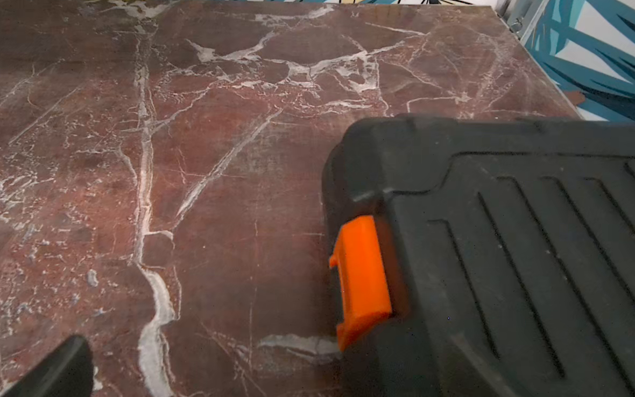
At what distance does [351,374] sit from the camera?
14.2cm

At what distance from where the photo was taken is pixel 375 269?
0.142 meters

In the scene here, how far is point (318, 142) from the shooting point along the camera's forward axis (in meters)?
0.263

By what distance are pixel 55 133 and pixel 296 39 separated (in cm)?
22.1

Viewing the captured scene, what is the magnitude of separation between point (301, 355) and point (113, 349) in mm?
90

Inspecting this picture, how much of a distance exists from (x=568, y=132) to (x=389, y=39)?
0.699ft

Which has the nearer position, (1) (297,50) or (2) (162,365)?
(2) (162,365)

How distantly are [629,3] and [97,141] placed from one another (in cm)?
45.6

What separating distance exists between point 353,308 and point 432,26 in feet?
1.059

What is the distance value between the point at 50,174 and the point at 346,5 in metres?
0.320

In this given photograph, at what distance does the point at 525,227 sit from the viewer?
0.478 ft

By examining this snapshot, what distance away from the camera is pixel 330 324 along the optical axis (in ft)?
0.642

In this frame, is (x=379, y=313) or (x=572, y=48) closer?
(x=379, y=313)

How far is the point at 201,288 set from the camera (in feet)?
0.638

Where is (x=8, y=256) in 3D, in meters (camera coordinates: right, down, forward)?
(-0.172, 0.031, 0.185)

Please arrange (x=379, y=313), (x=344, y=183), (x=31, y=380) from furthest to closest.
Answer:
(x=344, y=183) > (x=379, y=313) > (x=31, y=380)

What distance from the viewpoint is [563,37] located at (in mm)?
408

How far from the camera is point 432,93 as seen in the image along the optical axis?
0.310 m

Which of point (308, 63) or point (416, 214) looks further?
point (308, 63)

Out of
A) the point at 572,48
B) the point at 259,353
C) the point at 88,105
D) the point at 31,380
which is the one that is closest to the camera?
the point at 31,380

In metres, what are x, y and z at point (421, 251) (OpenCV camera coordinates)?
(0.034, 0.015, 0.133)

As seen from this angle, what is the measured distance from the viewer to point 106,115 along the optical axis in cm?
25.1

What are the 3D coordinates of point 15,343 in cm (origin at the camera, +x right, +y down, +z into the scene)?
(-14.6, 6.5, 16.6)
